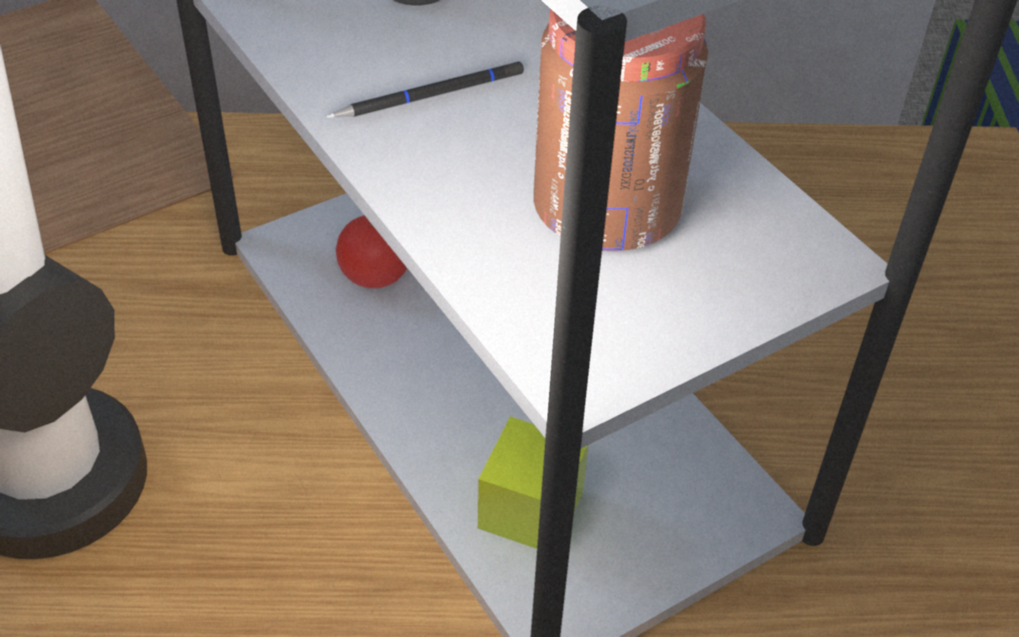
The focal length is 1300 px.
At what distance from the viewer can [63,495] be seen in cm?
90.7

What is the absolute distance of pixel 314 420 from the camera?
1.003m

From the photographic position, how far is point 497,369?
701 millimetres

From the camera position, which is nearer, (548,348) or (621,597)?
(548,348)

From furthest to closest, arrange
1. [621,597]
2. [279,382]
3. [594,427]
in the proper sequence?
[279,382], [621,597], [594,427]

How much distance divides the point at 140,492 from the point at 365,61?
0.351 m

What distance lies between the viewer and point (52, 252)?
1122 mm

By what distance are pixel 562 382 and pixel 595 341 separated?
98 millimetres

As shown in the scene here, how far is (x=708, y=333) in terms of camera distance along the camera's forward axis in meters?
0.715

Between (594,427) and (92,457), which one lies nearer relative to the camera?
(594,427)

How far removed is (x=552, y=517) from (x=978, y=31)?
12.72 inches

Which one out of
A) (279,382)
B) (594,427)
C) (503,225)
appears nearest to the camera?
(594,427)

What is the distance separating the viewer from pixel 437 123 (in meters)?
0.835

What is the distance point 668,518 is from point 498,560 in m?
0.127

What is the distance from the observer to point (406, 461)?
962mm

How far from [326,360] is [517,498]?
22.9cm

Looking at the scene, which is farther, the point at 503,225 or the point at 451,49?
the point at 451,49

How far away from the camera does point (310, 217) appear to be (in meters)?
1.141

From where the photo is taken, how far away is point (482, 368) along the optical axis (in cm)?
102.6

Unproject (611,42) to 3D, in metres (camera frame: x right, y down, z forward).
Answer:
(0.037, -0.101, 0.475)

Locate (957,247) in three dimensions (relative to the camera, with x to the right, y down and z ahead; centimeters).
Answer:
(39.7, -6.3, 115.7)

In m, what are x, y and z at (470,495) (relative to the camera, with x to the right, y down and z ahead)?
(-0.028, 0.128, 0.942)

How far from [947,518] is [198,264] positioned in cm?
63.9
